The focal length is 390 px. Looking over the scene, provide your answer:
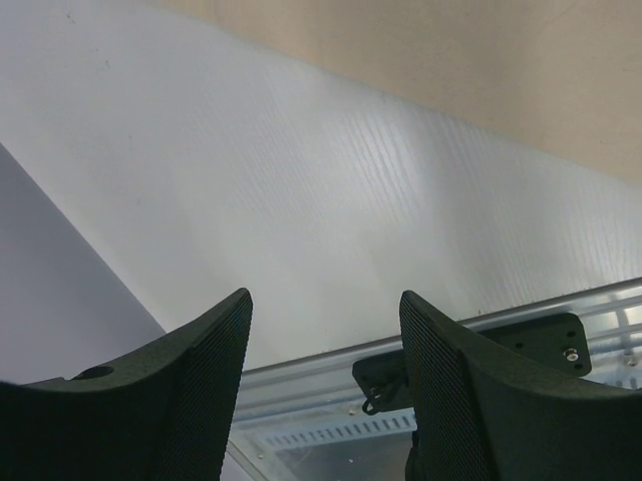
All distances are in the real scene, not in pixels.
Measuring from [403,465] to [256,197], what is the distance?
0.370 m

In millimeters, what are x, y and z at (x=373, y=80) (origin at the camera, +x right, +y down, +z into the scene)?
(28, -100, 239)

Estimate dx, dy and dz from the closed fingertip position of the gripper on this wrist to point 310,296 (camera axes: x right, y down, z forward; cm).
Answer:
(-1.4, 2.5, 19.1)

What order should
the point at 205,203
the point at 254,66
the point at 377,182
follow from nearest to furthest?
1. the point at 254,66
2. the point at 377,182
3. the point at 205,203

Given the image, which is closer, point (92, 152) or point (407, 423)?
point (92, 152)

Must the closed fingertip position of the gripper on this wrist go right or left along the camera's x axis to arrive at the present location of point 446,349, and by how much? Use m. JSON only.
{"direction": "right", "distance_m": 0.029}

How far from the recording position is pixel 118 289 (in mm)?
366

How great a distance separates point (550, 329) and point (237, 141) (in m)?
0.291

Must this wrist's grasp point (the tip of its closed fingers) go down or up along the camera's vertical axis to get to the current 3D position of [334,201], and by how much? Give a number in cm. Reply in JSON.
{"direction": "up", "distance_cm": 5.1}

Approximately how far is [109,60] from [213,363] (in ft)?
0.798

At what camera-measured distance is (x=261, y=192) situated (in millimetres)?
292

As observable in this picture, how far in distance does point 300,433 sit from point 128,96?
0.384m

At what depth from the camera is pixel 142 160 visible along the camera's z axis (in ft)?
0.949

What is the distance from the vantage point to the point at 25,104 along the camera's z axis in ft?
0.909

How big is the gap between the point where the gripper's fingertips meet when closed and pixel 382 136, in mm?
146

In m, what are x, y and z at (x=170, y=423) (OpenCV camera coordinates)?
(-0.029, 0.033, 0.072)

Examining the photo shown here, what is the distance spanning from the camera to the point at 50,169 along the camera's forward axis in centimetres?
30.4

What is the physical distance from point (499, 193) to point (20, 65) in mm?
337

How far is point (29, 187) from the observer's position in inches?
12.44

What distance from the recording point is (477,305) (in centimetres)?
32.3

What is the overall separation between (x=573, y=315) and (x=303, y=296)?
0.222 m

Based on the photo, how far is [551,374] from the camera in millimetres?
72

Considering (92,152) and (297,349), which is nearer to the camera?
(92,152)

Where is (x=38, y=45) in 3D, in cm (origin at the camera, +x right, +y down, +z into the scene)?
(-18.9, -13.0, 25.3)

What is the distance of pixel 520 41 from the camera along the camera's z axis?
0.714 ft

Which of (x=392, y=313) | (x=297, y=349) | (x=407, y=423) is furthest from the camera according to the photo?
(x=407, y=423)

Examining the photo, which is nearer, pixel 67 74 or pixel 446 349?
pixel 446 349
